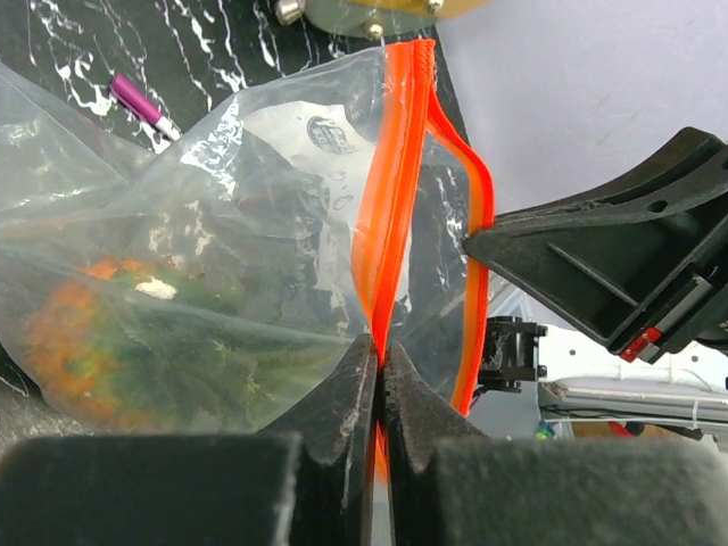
### Measure the straight-line distance from the spot at pixel column 489, row 203 to the spot at pixel column 352, row 396. Use inches.
6 inches

### Now find how far the spot at pixel column 421, row 265 is from the spot at pixel column 547, row 197. Use inches.
25 inches

### Which sits closer to the camera, the spot at pixel column 257, row 25 or the spot at pixel column 489, row 203, in this frame?
the spot at pixel column 489, row 203

### Depth reading at the spot at pixel column 55, row 201 (inches)?
14 inches

### Say which is more distant from the camera: the spot at pixel column 648, row 262 or the spot at pixel column 352, row 396.
the spot at pixel column 648, row 262

